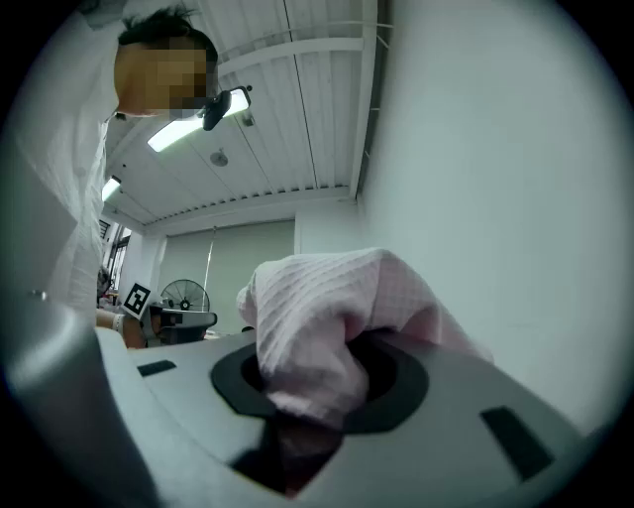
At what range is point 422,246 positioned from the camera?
741 millimetres

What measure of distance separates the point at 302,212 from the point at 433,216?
6.188 ft

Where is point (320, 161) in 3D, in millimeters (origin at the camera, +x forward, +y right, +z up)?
(1769, 19, 1160)

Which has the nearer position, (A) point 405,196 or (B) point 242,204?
(A) point 405,196

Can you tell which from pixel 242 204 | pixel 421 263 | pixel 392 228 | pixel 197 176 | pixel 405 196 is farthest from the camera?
pixel 242 204

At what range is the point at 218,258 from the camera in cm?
239.1

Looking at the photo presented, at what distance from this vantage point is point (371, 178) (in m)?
1.57

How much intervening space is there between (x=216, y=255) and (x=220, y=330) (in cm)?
130.9

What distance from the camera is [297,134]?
1.40 m

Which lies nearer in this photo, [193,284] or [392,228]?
[392,228]

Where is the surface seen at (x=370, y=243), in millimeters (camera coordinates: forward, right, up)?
(1751, 627, 90)

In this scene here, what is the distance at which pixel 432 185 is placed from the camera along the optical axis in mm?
598

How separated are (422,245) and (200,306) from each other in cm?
276.8

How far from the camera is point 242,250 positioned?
93.81 inches

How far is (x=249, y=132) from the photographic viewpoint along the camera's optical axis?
130.0 centimetres

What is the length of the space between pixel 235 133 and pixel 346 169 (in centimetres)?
145.0

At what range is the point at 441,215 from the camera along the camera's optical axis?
568 mm

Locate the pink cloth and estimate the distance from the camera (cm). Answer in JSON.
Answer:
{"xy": [317, 322], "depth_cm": 6.3}
